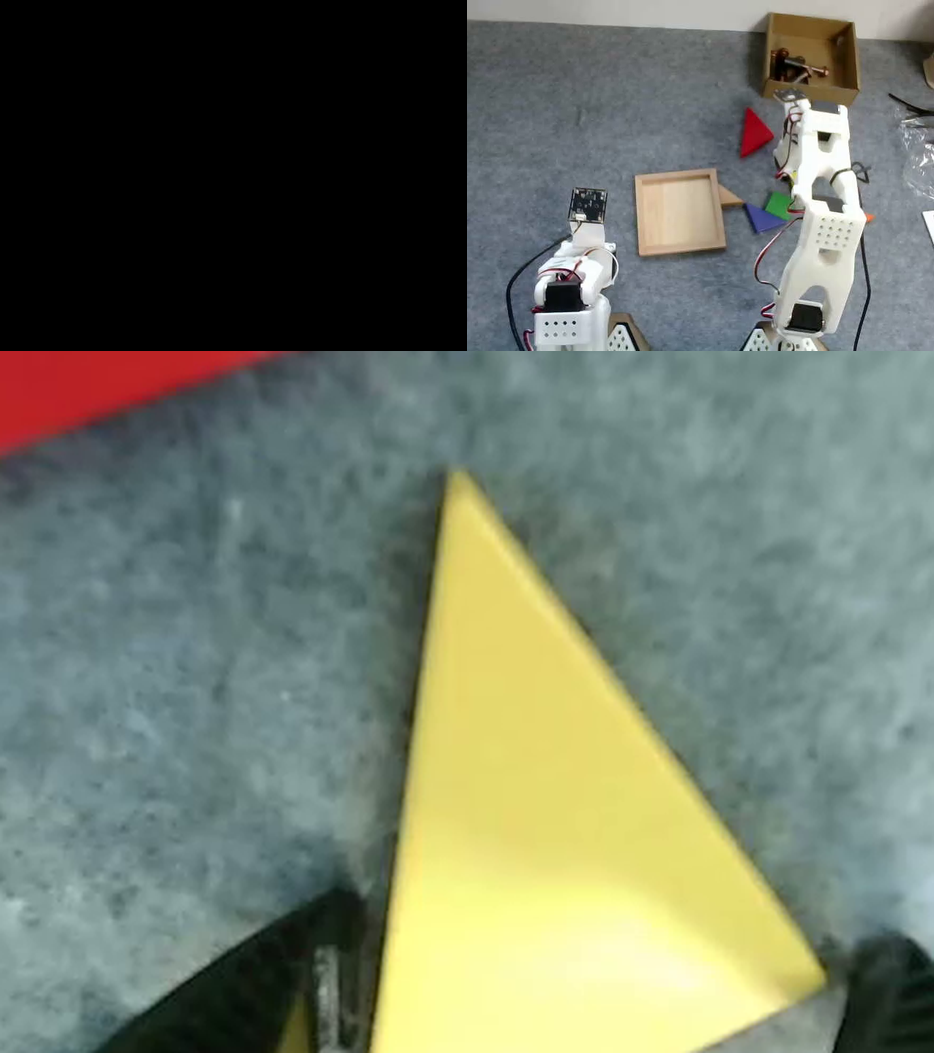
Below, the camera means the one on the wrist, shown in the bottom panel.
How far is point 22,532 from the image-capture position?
0.315 feet

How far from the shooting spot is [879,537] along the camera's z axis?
0.10 m

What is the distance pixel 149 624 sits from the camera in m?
0.10

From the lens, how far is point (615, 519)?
0.10 meters

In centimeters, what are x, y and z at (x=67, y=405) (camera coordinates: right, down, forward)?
(-3.4, -2.5, 8.2)

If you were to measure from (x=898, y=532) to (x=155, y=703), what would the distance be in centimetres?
7.8

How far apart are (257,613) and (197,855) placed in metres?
0.03

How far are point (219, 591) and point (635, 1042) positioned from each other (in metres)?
0.07

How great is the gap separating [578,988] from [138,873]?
5.4 cm

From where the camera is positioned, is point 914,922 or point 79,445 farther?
point 914,922

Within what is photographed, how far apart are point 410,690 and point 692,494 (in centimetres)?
3.4

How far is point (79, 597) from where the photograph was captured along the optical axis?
9.9 cm

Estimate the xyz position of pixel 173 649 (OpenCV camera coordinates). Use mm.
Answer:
(-31, -6, 101)

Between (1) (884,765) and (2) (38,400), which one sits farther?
(1) (884,765)

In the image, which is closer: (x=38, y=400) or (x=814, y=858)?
(x=38, y=400)

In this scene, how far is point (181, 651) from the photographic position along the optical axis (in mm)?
101

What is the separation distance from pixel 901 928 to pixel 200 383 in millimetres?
98

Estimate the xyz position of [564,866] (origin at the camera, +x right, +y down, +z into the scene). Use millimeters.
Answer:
(10, 18, 102)

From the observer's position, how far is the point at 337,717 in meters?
0.10

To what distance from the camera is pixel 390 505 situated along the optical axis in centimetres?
9.4

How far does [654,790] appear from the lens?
101 mm
